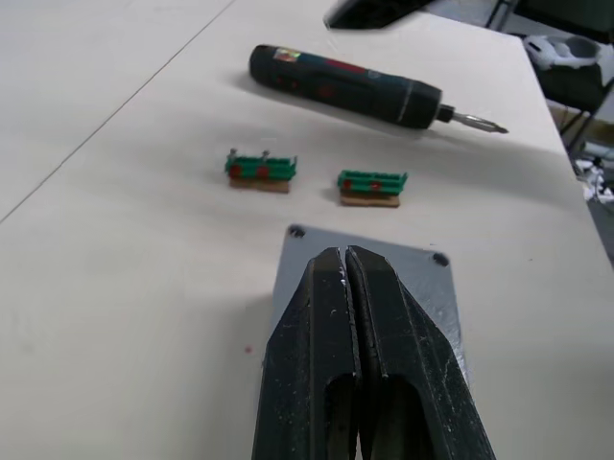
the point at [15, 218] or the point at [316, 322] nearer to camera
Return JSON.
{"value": "point at [316, 322]"}
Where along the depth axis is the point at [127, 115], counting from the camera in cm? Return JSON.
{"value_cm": 27.6}
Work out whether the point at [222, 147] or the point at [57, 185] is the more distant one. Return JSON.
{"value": "point at [222, 147]"}
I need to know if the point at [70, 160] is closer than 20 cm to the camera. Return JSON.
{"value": false}
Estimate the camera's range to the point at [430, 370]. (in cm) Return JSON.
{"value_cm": 5.7}
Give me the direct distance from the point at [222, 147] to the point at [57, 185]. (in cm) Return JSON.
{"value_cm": 10.6}
